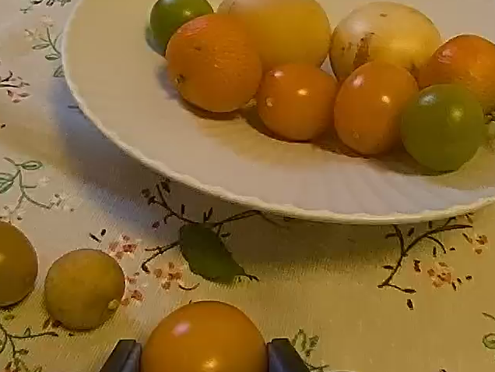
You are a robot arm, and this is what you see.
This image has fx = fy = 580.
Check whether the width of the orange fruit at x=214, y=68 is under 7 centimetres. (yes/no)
Yes
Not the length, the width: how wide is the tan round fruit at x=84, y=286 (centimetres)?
Approx. 2.6 centimetres
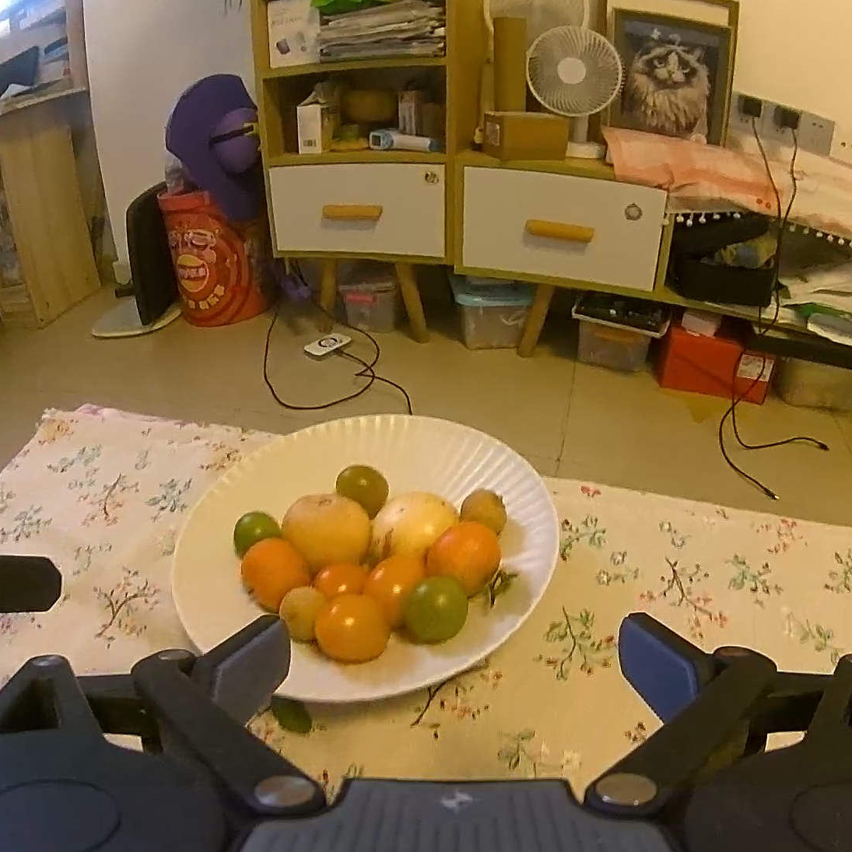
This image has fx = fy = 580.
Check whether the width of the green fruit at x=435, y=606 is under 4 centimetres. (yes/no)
Yes
